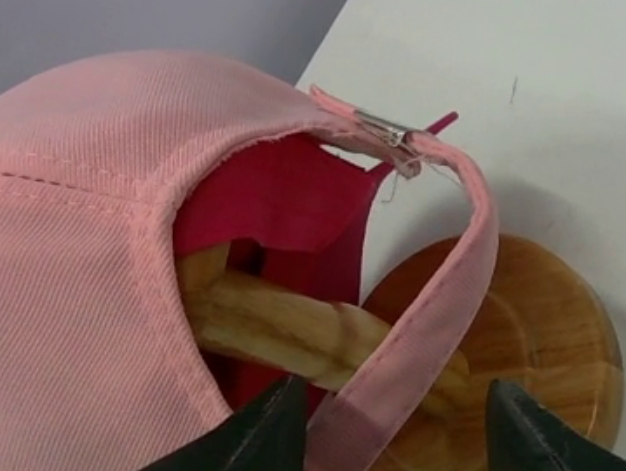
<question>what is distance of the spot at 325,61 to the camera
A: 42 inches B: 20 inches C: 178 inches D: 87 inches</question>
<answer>B</answer>
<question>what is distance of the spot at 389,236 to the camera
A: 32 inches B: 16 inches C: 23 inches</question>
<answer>B</answer>
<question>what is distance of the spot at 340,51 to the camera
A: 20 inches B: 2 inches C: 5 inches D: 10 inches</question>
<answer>A</answer>
